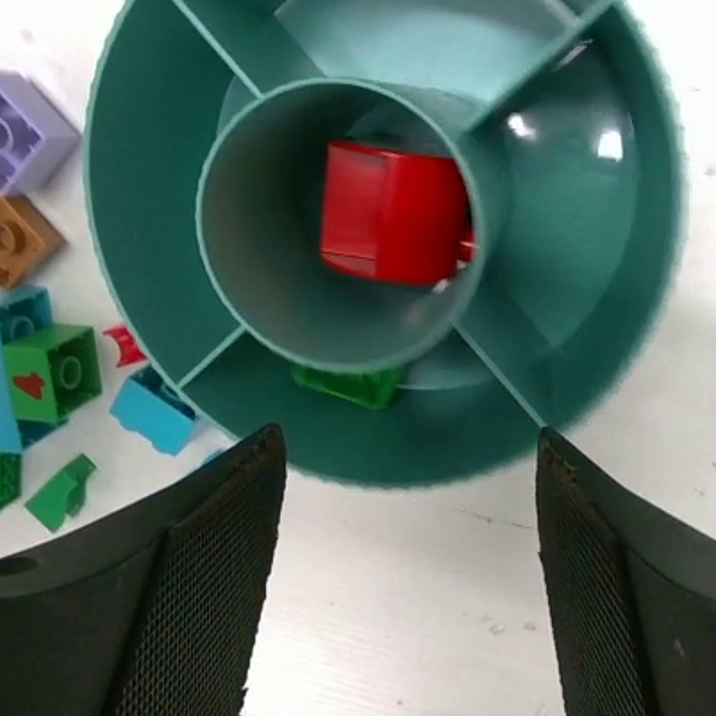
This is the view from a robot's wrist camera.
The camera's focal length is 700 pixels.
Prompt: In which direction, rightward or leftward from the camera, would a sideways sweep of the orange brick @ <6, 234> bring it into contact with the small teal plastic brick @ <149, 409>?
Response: rightward

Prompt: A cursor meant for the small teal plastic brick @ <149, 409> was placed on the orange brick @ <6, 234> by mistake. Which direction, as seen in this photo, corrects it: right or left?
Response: right

